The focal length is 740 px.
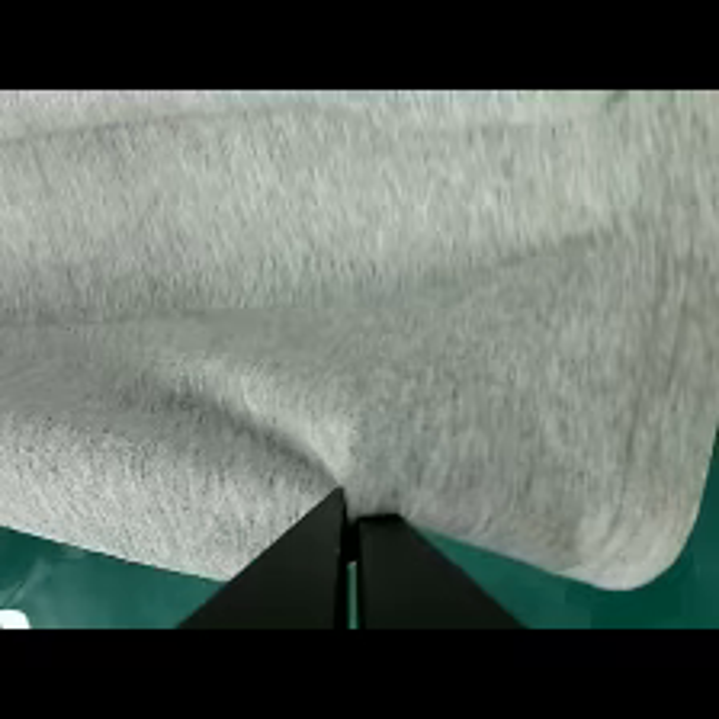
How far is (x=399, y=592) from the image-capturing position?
11.4cm

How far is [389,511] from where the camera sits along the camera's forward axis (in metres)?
0.147

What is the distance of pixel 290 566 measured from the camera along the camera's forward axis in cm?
12.3

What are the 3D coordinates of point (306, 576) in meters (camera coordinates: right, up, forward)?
(-0.001, -0.029, 0.120)

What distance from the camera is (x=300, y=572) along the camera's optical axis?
4.75 inches

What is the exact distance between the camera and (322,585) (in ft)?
0.383

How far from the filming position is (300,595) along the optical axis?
0.112 metres

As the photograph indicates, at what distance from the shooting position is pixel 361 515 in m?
0.148

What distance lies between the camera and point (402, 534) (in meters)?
0.138

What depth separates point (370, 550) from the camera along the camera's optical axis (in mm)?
132
